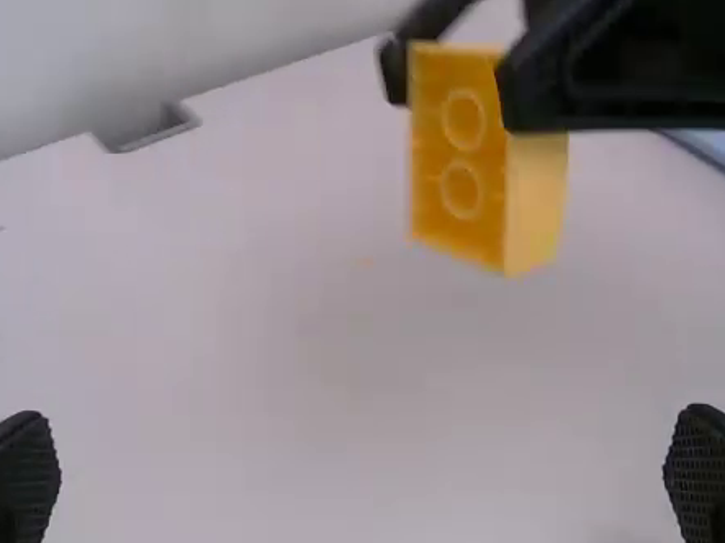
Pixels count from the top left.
| measured fingertip distance to the small yellow block seen at (457, 187) | 64 mm |
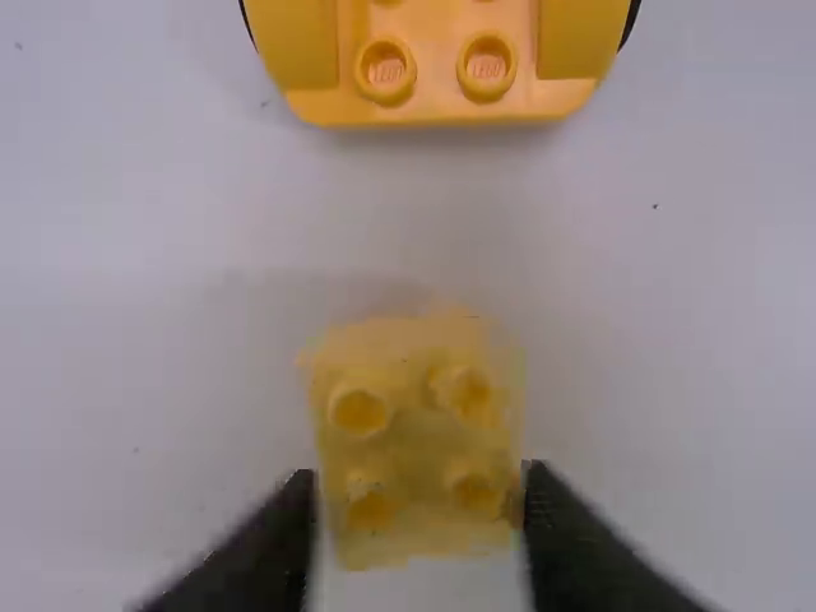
| measured fingertip distance to the yellow block seen at (415, 440) | 19 mm |
